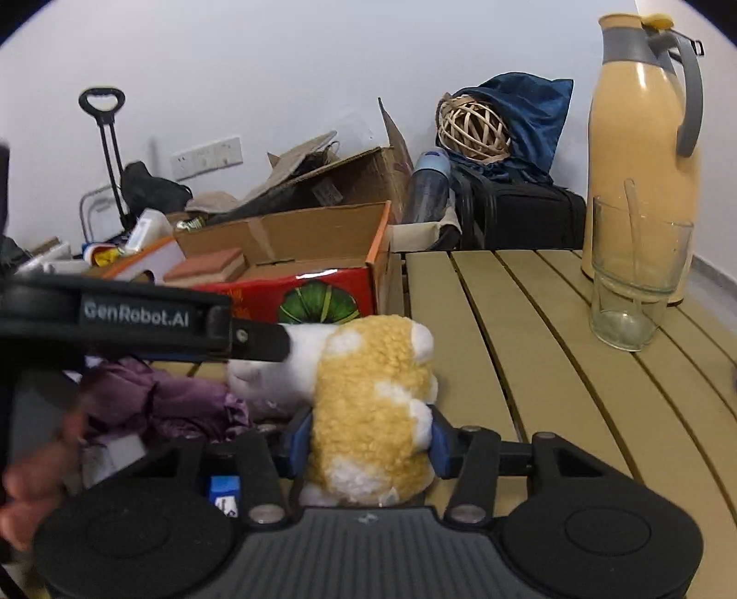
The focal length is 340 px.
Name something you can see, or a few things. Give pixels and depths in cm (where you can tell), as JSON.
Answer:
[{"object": "yellow-and-white plush", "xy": [369, 406], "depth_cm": 11.6}, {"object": "drinking glass", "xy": [636, 277]}, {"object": "white plush", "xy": [281, 369], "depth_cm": 16.4}, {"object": "yellow thermos jug", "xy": [645, 138]}]

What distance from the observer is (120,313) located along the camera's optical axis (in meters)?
0.076

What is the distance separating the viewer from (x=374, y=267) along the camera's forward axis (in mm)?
215

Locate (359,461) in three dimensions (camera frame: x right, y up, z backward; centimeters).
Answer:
(-0.4, -4.2, -10.7)

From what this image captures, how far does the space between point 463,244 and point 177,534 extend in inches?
18.10

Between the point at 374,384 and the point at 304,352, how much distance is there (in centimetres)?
5.3

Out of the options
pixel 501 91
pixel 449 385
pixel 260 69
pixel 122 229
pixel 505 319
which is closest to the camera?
pixel 449 385

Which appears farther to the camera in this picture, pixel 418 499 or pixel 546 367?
pixel 546 367

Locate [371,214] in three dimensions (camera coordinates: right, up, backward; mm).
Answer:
(1, 142, -397)

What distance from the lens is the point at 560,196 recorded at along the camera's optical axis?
1.840ft

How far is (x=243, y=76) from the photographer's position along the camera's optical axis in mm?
747

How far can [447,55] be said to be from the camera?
0.699 metres

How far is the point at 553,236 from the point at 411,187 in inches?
11.30

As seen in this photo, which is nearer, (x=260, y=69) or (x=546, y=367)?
(x=546, y=367)

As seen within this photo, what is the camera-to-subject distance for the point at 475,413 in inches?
7.35

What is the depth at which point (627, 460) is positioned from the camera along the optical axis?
0.136 m

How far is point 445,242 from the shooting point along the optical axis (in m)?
0.458
